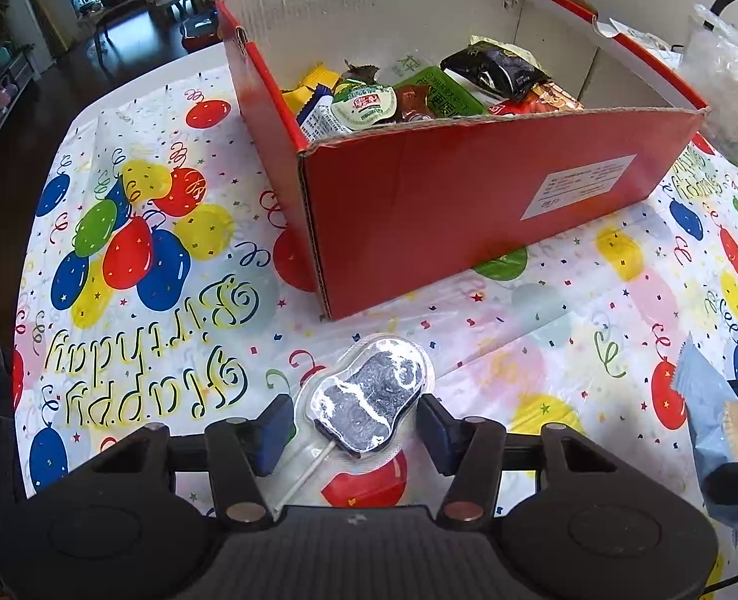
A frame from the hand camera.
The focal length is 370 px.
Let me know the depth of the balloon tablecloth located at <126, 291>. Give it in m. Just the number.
0.192
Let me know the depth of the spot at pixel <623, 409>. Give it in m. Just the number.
0.164
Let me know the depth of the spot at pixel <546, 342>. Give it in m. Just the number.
0.182
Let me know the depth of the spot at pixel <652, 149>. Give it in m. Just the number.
0.157
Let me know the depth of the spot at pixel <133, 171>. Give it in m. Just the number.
0.224
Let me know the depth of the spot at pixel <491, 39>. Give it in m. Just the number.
0.270
